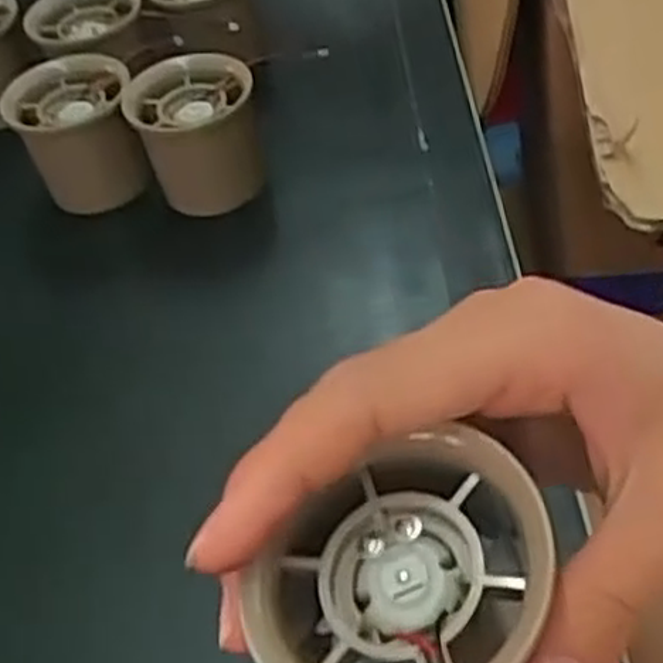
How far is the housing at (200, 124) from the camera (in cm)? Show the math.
Endpoints: (194, 53), (194, 217)
Actual size ≈ 7.5 cm
Size in pixels = 217 - 53 = 164 px
Focal length ≈ 990 px
Depth = focal length · actual size / size in pixels = 990 · 7.5 / 164 = 45.3 cm
